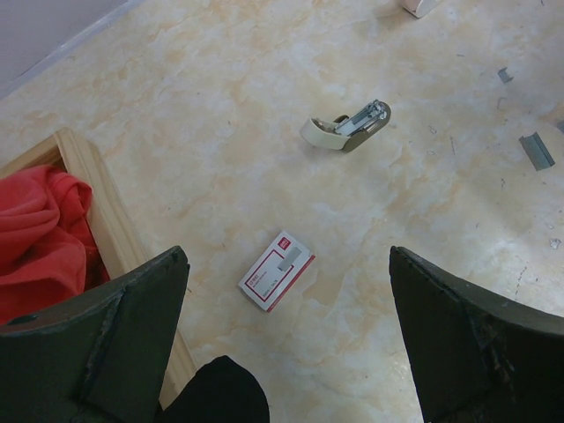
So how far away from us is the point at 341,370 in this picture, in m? 0.297 meters
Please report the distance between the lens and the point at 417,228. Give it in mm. 317 millimeters
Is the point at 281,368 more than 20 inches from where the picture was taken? no
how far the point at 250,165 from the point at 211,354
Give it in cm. 19.2 centimeters
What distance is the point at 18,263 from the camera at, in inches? 9.1 inches
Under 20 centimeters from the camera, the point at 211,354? no
